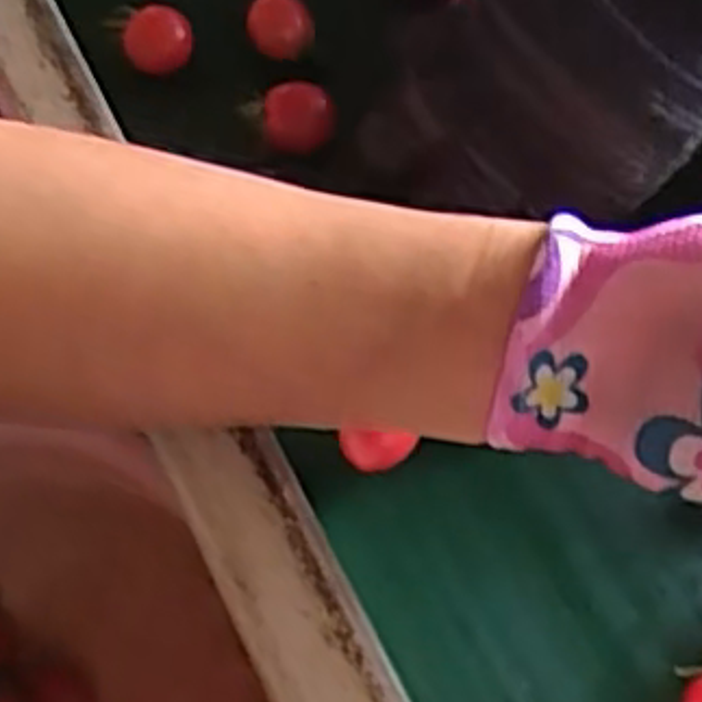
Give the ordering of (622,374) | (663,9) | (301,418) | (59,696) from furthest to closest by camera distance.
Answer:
(59,696), (663,9), (301,418), (622,374)

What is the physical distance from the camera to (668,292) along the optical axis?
299 mm

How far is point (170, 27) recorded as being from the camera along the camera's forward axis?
485 millimetres

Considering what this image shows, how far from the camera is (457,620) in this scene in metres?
0.40

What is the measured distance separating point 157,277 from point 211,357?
2.6cm

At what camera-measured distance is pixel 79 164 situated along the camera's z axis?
348 millimetres

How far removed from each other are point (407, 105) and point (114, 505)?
21.1 cm

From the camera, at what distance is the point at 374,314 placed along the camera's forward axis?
0.33 m

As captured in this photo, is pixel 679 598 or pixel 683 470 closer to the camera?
pixel 683 470

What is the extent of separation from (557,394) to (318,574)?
3.40 inches

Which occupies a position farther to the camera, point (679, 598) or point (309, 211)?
point (679, 598)

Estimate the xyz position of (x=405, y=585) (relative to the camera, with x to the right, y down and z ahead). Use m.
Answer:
(0.018, 0.076, 0.403)

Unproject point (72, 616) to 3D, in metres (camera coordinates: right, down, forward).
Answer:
(-0.128, 0.122, 0.574)

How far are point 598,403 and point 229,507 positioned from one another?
0.366 feet

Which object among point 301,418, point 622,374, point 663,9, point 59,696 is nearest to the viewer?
point 622,374

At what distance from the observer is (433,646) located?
1.290 feet

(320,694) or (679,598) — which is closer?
(320,694)

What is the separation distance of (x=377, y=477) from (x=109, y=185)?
0.451ft

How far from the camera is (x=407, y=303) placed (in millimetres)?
327

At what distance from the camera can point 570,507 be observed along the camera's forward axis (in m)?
0.41

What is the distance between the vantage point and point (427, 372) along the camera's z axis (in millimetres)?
327

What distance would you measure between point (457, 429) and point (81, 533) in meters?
0.26

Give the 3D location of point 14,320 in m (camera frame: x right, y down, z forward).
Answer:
(-0.091, -0.008, 0.337)
